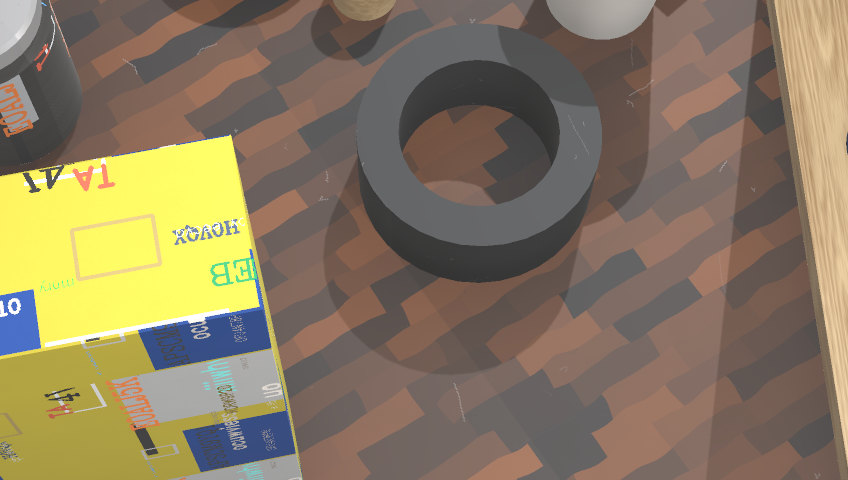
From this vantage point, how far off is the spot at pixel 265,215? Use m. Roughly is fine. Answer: approx. 0.84 metres
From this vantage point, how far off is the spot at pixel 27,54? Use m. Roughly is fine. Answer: approx. 0.77 metres
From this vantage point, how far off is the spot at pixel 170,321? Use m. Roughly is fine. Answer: approx. 0.53 metres
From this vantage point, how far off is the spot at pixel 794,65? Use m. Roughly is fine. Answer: approx. 0.86 metres
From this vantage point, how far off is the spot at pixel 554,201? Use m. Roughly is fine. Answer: approx. 0.79 metres
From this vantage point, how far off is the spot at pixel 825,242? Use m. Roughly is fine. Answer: approx. 0.82 metres
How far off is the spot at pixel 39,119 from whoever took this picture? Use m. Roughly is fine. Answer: approx. 0.81 metres
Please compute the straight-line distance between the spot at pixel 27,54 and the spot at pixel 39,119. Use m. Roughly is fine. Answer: approx. 0.05 metres
